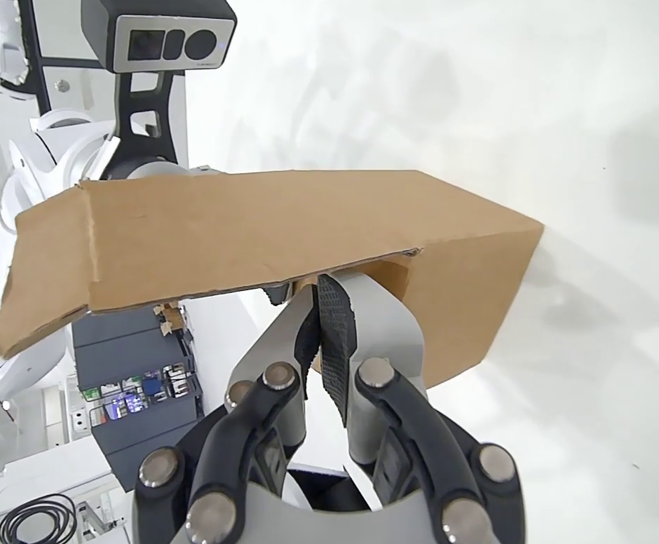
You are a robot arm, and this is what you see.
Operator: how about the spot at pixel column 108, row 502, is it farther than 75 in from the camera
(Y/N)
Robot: Y
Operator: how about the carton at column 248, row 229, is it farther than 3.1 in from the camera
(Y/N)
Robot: Y
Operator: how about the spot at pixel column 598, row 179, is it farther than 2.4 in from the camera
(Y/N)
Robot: Y
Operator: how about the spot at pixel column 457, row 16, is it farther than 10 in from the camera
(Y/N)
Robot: N
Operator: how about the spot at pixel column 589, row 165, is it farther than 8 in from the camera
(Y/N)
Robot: N
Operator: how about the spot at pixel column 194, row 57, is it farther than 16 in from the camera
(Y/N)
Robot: N
